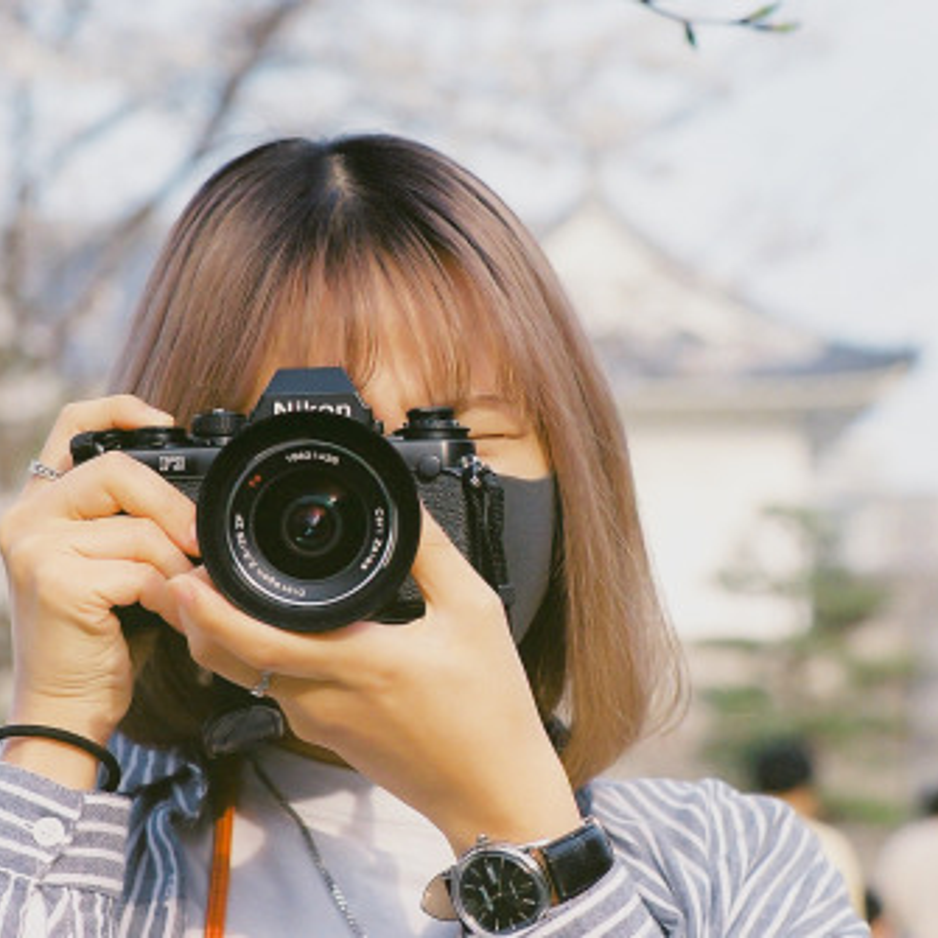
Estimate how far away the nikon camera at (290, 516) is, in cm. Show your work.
Edges: (72, 463), (456, 419)
True size ≈ 23.8 cm
Apparent size = √((456 − 72)² + (463 − 419)²) = 387 px
Focal length ≈ 1570 px
Depth = focal length × true size / apparent size = 1570 × 23.8 / 387 = 96.6 cm
